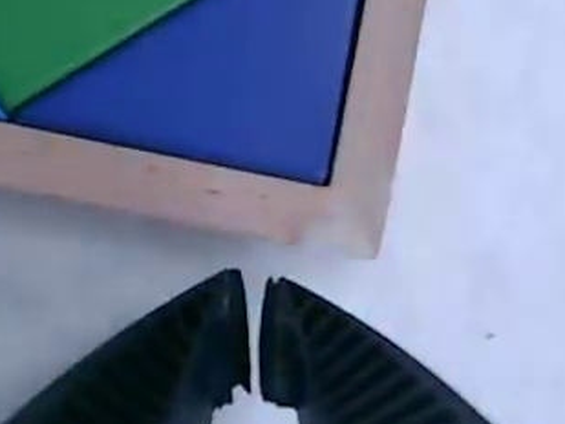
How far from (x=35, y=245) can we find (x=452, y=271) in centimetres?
7.0

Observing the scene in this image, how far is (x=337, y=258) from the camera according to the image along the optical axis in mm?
142

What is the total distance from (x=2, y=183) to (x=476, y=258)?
8.0 centimetres

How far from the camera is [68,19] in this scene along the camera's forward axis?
0.408 feet

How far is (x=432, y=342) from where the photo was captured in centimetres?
14.6

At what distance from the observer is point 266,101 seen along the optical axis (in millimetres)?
129

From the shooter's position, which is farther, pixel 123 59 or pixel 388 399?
pixel 123 59

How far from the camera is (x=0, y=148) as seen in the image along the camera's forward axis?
0.12 meters

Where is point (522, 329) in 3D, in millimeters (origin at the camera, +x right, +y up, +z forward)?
(42, -21, 147)

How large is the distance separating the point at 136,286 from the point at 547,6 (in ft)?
0.29

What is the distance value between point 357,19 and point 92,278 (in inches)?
2.35

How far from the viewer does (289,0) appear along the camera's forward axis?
0.13 metres

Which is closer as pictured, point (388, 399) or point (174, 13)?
point (388, 399)

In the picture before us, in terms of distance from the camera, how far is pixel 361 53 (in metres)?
0.13

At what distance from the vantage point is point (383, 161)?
0.434ft

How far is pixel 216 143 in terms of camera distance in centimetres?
12.8

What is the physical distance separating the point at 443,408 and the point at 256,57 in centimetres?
6.0

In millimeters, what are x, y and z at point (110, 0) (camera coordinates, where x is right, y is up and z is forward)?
(-26, 32, 125)

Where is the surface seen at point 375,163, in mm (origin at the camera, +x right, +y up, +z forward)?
(15, 8, 132)

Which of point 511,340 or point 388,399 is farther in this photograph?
point 511,340

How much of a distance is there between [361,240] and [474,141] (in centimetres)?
3.1
